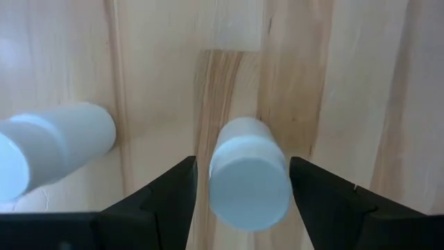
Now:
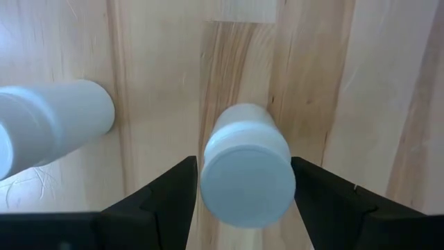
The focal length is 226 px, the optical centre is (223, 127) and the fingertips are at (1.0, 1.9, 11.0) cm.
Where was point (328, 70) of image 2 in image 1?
[309, 91]
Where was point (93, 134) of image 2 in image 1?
[96, 152]
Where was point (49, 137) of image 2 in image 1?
[59, 158]
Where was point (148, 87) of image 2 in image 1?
[147, 108]
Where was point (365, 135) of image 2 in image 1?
[346, 148]
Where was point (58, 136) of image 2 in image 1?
[66, 156]
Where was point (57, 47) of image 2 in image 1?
[62, 73]
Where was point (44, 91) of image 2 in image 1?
[53, 115]
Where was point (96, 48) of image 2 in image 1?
[99, 74]
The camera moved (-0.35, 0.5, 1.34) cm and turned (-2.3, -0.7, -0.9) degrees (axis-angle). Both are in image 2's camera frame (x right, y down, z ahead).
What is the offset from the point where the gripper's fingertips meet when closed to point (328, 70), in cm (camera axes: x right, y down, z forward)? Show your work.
Match in image 1: (309, 91)
Lens distortion: small
Corrected for the turn = (309, 91) rotated by (2.3, 0.7, 0.9) degrees = (313, 83)
Disparity in x = 313 - 328 = -15 px
Pixels from centre = 313 - 223 = 90 px
Depth = (focal length * move right - pixels from centre * move ahead) / disparity = (226 * (-0.35) - 90 * 1.34) / (-15) = (-79.1 - 120.6) / (-15) = -199.7 / (-15) = 13.3 cm
Right of the camera = (x - centre x) * depth / focal length = (328 - 223) * 13.3 / 226 = 6.2 cm
Down from the camera = (y - centre y) * depth / focal length = (70 - 127) * 13.3 / 226 = -3.4 cm
Offset = (right, down, depth) - fingertips = (6.2, -3.4, 13.3) - (1.0, 1.9, 11.0) = (5.2, -5.3, 2.3) cm
If I closed now, would that point be between the fingertips? no
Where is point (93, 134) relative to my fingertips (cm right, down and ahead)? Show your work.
Match in image 1: (96, 152)
Lens distortion: small
Corrected for the turn = (96, 152) rotated by (2.3, 0.7, 0.9) degrees = (100, 141)
Disparity in x = 100 - 93 = 7 px, too small to triangulate
Depth ≈ 13.1 cm
Right of the camera ≈ -7.7 cm
Down from the camera ≈ 0.4 cm
Offset = (right, down, depth) - fingertips = (-7.7, 0.4, 13.1) - (1.0, 1.9, 11.0) = (-8.7, -1.5, 2.1) cm
If I closed now, would that point be between the fingertips? no
